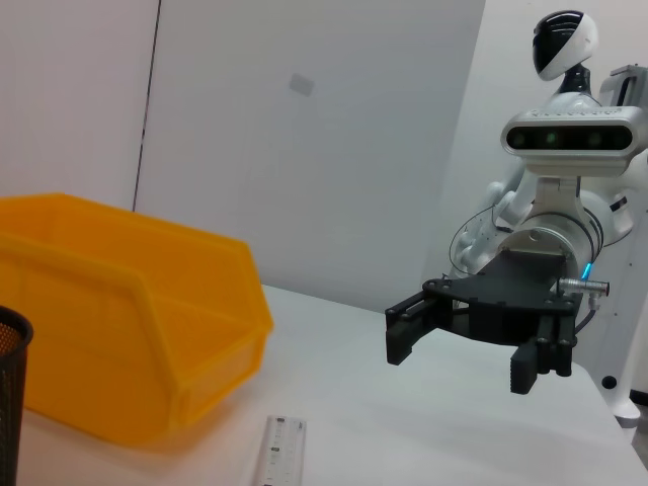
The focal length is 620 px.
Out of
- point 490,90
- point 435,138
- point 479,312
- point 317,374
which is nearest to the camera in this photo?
point 479,312

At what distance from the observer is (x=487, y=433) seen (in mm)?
507

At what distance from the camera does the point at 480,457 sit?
466 millimetres

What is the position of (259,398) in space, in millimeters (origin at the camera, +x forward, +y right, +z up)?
(492, -46, -122)

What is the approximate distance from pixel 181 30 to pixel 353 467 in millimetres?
597

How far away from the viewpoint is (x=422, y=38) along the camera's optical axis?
2.460 feet

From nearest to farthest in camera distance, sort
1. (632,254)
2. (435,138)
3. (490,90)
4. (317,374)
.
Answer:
(317,374) → (435,138) → (632,254) → (490,90)

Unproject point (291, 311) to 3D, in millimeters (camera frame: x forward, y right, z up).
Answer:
(717, -31, -77)

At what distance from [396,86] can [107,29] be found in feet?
1.116

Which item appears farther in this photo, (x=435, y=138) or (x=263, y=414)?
(x=435, y=138)

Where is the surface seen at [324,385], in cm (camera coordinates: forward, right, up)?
(53.8, 0.6, -12.2)

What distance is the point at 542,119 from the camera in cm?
40.0

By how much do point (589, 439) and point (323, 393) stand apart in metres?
0.231

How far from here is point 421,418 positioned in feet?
1.677

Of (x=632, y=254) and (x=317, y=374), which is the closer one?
(x=317, y=374)

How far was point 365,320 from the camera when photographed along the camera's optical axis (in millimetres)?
733

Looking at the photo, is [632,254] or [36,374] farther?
[632,254]

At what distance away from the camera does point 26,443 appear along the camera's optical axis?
37.9 centimetres

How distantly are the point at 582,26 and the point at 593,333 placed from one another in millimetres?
937

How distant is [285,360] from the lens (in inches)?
22.50

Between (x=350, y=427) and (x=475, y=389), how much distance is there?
0.174 meters

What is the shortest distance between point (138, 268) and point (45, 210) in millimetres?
92

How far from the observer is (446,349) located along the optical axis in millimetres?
685
